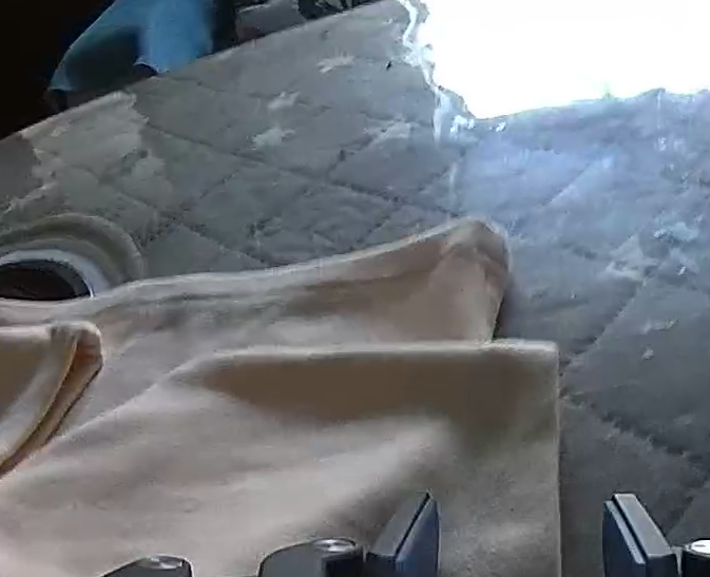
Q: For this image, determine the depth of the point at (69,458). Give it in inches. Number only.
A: 6.9
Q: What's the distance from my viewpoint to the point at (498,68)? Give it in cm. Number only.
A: 38.4
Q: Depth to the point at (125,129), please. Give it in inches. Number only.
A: 20.1
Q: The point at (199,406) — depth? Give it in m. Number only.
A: 0.185
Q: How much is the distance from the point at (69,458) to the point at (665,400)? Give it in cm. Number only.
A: 15.1
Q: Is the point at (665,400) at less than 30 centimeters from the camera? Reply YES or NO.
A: YES
